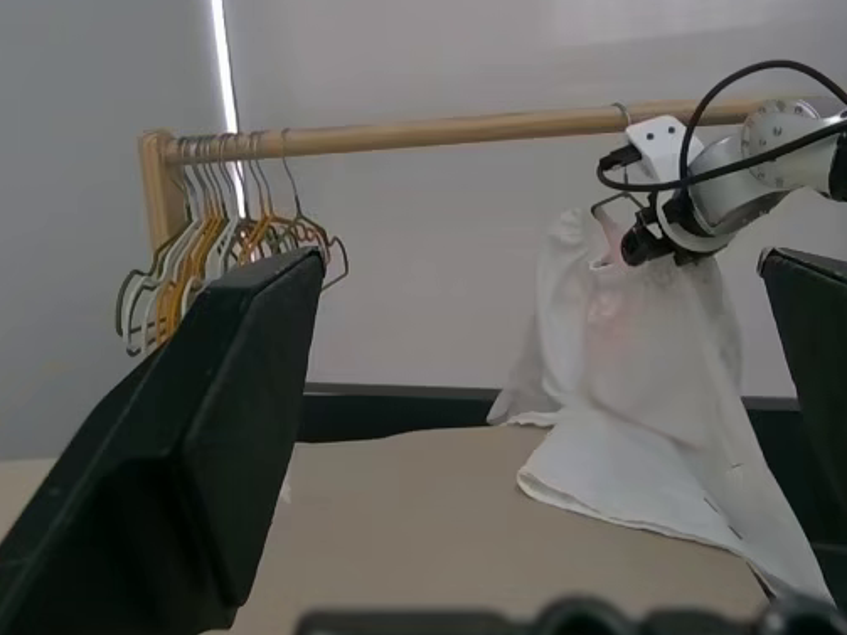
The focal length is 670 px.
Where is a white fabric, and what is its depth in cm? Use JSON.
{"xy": [632, 361], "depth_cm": 62.4}
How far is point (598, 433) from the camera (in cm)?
62.7
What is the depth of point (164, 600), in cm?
6.5
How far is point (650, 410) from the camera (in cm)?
61.2
